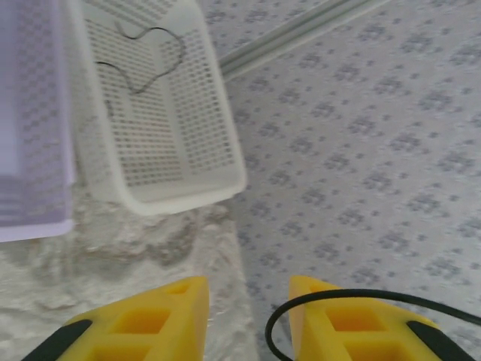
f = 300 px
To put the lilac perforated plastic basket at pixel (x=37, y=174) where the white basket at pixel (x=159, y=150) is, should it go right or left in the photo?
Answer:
right
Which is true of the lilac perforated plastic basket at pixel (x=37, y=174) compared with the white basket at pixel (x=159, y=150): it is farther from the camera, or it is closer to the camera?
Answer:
closer
